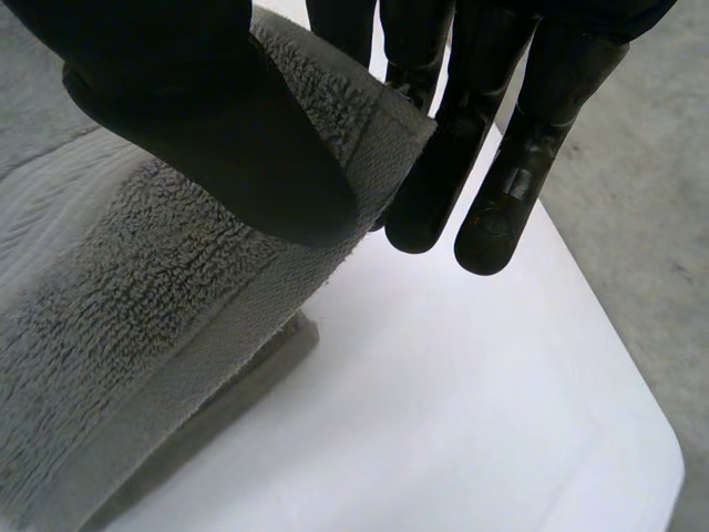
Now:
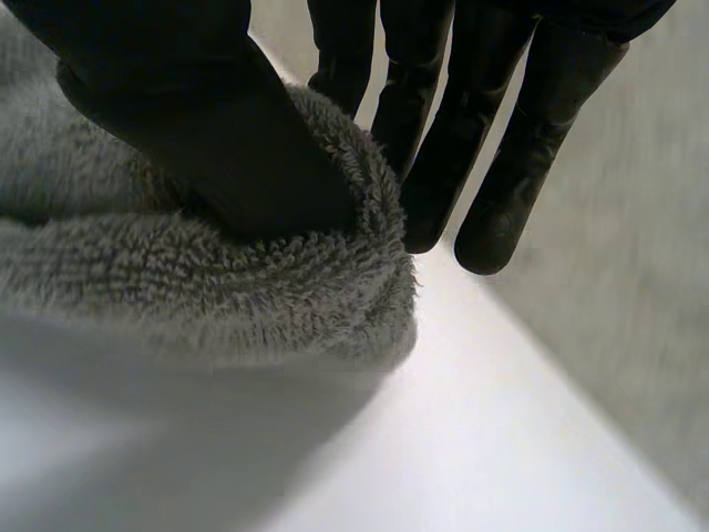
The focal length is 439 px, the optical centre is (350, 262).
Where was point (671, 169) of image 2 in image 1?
out of view
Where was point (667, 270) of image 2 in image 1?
[706, 186]
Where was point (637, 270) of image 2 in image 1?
[675, 182]
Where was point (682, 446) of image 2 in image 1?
[664, 346]
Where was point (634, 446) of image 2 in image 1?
[621, 339]
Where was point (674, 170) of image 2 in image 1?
out of view
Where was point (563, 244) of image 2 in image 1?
[608, 144]
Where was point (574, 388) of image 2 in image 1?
[579, 281]
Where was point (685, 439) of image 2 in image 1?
[668, 341]
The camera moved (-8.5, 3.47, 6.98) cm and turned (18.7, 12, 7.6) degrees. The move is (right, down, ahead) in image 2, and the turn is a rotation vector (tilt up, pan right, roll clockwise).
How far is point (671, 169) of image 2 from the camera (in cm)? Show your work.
Match in image 1: out of view, so can't triangulate
Depth ≈ 51.5 cm
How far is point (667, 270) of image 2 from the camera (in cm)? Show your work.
Match in image 1: (706, 186)
Lens distortion: small
Without the rotation = (706, 186) rotated by (-18.7, -12, -7.6) degrees = (568, 297)
Disparity in x = 568 - 667 = -99 px
Pixels from centre = 568 - 350 = 218 px
Depth = (focal length * move right - pixels from centre * move ahead) / disparity = (439 * (-8.5) - 218 * 6.98) / (-99) = (-3731.5 - 1521.64) / (-99) = -5253.14 / (-99) = 53.1 cm
